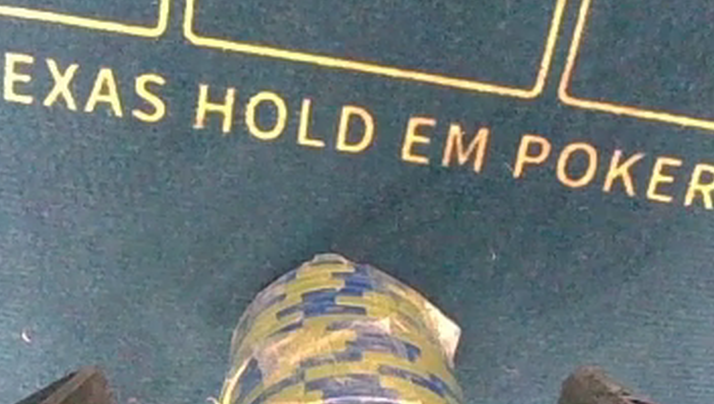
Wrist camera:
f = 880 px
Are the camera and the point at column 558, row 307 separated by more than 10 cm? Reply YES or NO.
YES
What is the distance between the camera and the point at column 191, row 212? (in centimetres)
15.4 cm
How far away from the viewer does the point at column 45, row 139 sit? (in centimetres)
14.9 cm
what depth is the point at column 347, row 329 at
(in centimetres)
13.2 cm
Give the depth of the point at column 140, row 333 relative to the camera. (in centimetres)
16.1 cm
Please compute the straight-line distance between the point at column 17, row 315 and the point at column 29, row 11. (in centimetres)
5.5 cm
